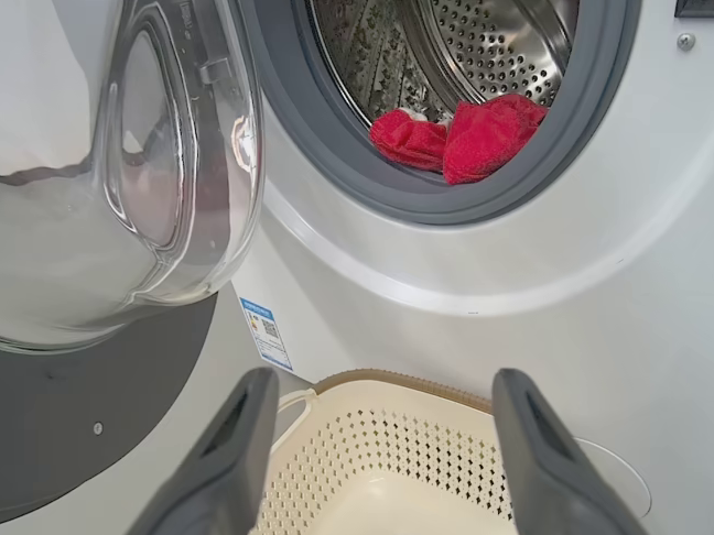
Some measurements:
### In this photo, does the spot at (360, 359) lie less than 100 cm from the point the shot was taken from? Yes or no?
Yes.

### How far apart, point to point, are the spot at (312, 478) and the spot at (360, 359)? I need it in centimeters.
13.5 cm or so.

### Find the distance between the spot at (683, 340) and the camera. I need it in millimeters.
Roughly 337 mm from the viewpoint.

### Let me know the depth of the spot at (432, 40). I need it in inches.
The spot at (432, 40) sits about 26.2 in away.

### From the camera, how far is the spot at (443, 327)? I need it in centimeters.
That's 48.7 cm.

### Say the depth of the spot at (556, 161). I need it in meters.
Roughly 0.363 m.

